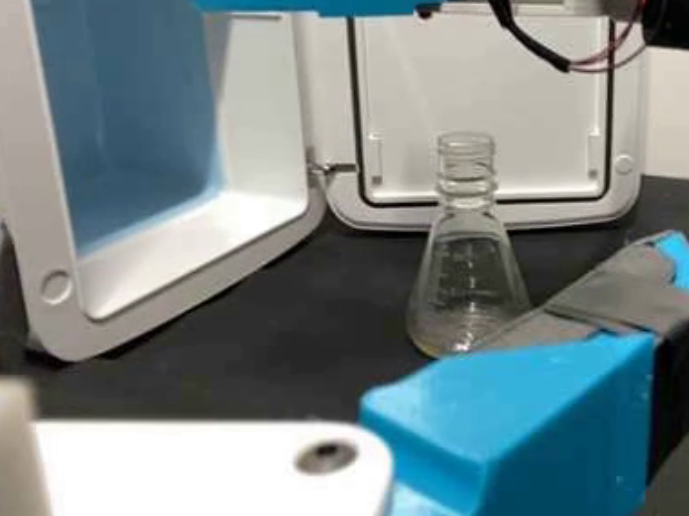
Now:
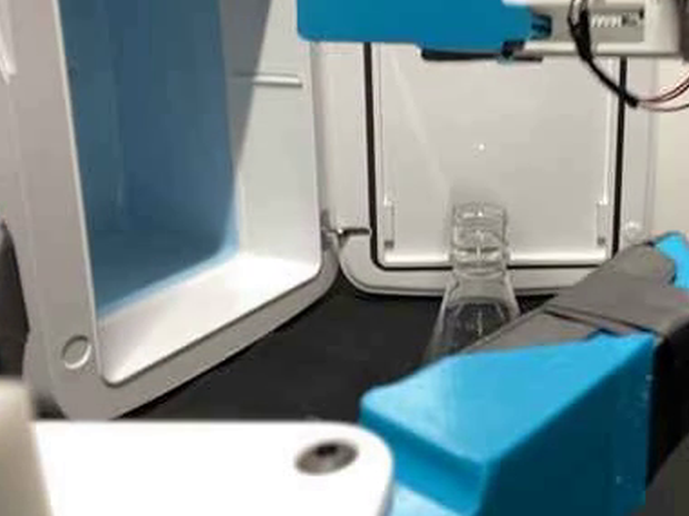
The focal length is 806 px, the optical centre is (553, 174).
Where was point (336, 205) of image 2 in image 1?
[321, 141]
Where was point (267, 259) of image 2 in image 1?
[253, 198]
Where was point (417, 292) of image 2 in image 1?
[407, 228]
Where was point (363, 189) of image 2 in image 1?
[348, 124]
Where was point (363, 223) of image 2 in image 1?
[350, 159]
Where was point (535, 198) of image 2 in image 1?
[524, 132]
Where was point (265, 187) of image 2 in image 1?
[247, 124]
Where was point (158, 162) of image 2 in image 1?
[136, 100]
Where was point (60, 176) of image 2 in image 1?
[30, 107]
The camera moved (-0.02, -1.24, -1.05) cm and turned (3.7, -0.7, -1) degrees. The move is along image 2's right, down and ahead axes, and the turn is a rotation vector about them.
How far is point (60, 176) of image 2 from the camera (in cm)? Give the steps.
Same point in image 1: (30, 107)
Lens distortion: too large to triangulate
Depth by eye ≈ 43.4 cm
